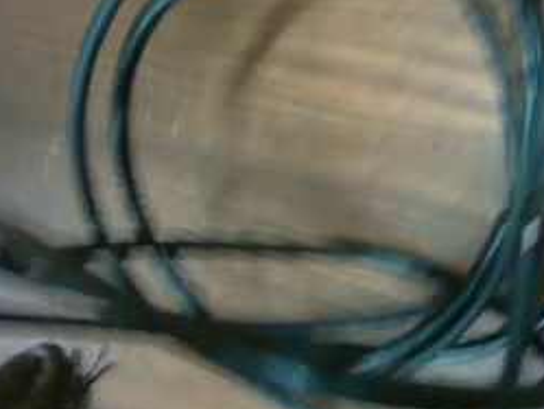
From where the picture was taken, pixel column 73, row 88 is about 27.0 cm away.
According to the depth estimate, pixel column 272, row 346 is 23.5 cm from the camera.
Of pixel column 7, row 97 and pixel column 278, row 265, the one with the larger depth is pixel column 7, row 97.
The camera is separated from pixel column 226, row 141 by 23.0 cm.
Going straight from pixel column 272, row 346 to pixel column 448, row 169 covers 8.7 cm.
